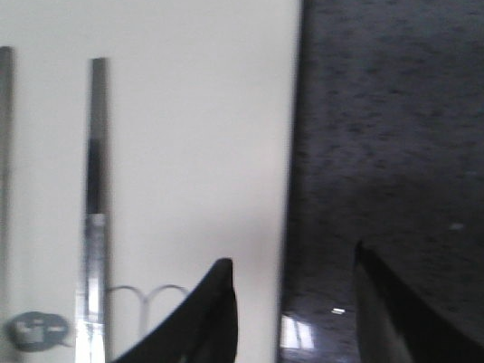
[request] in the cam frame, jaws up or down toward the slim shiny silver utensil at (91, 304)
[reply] down
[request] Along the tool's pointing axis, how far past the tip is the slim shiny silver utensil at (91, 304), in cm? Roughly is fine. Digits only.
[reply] 7
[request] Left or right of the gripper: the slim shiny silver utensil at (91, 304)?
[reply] left
